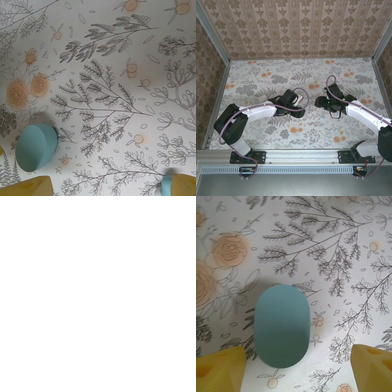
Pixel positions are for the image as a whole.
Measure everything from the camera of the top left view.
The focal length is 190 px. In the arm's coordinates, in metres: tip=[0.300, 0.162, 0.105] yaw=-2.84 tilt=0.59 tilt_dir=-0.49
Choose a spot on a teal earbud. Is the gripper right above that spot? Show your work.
Teal earbud: at (165, 186)
Where the gripper would land: (151, 147)
Offset right in the image ≈ 0.014 m
Offset up in the image ≈ -0.034 m
Image right, in the arm's axes = (cos(yaw), sin(yaw)) = (cos(-2.84), sin(-2.84)) = (-0.955, -0.297)
Image up, in the arm's axes = (-sin(yaw), cos(yaw)) = (0.297, -0.955)
Move = offset right × image right + offset up × image up = 0.014 × (-0.955, -0.297) + (-0.034) × (0.297, -0.955) = (-0.023, 0.028) m
Goal = tip + move = (0.300, 0.162) + (-0.023, 0.028) = (0.277, 0.190) m
Distance to move = √((-0.023)² + 0.028²) = 0.036 m
Lined up (within 0.02 m)? 0.036 ≥ 0.02, so no
